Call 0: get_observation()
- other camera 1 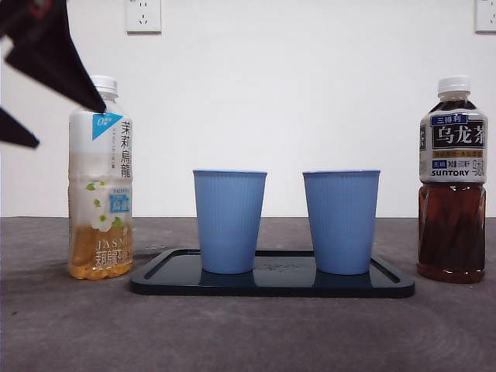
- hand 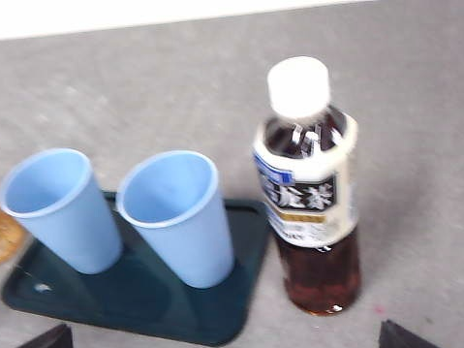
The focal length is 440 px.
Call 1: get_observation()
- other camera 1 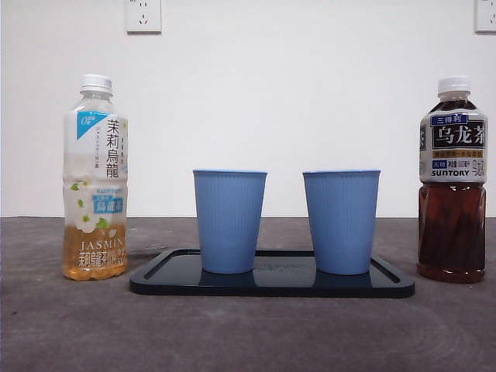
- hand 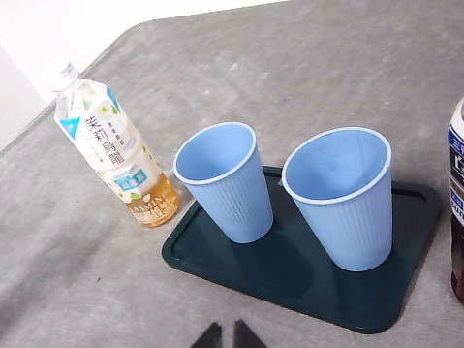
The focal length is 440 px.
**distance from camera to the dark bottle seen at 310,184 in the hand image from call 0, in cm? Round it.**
~25 centimeters

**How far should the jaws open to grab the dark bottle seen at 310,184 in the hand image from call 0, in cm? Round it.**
~5 centimeters

